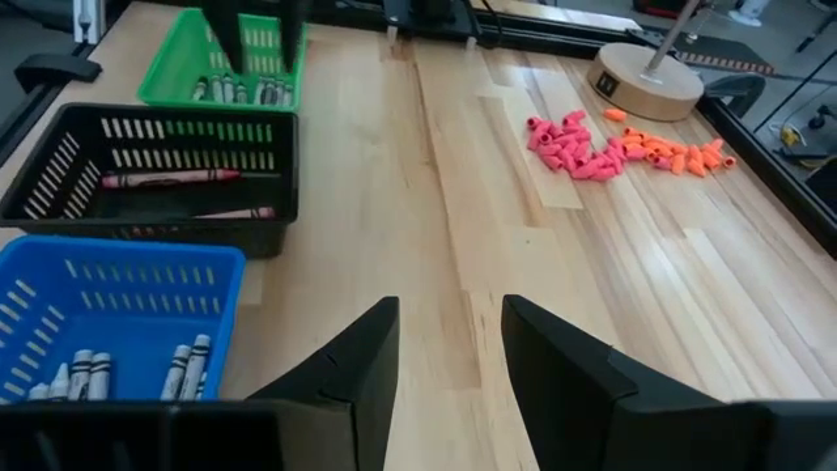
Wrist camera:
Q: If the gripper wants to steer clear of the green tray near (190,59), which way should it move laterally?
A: Right
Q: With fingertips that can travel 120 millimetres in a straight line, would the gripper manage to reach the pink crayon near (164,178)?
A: Nope
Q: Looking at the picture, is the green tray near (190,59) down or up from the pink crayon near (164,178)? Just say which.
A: Up
